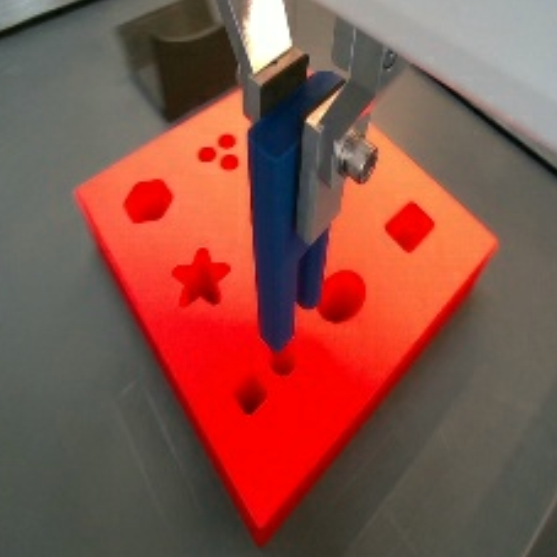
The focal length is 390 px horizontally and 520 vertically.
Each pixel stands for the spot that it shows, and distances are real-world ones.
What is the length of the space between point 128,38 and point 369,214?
319mm

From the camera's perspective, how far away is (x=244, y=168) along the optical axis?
306mm

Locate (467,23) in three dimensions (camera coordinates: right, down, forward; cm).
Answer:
(3.0, -3.1, 6.2)

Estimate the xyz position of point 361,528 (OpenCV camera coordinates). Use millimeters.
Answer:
(52, 117, 240)

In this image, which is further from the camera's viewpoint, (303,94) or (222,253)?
(222,253)

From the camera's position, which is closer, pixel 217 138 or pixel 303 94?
pixel 303 94

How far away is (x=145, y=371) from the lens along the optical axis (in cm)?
27.8

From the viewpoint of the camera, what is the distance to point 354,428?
243 millimetres

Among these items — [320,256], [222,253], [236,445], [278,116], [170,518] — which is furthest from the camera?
[222,253]

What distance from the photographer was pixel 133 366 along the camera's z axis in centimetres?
28.0

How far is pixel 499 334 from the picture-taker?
30.8cm

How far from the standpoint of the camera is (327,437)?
21.4 centimetres

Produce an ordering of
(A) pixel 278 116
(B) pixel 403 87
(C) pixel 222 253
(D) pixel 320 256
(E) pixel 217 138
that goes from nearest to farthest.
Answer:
(A) pixel 278 116 < (D) pixel 320 256 < (C) pixel 222 253 < (E) pixel 217 138 < (B) pixel 403 87

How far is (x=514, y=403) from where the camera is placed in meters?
0.282

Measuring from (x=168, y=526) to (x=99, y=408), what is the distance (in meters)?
0.079

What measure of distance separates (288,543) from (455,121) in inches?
14.62

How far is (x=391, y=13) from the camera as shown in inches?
2.70

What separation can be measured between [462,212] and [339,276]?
11.0cm

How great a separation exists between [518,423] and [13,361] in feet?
1.206

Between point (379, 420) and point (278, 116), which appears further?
point (379, 420)

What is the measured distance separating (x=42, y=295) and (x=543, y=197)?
1.517ft

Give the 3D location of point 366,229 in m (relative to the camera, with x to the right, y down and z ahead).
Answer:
(0.065, -0.027, 0.284)

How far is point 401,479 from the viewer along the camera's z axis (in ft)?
0.834
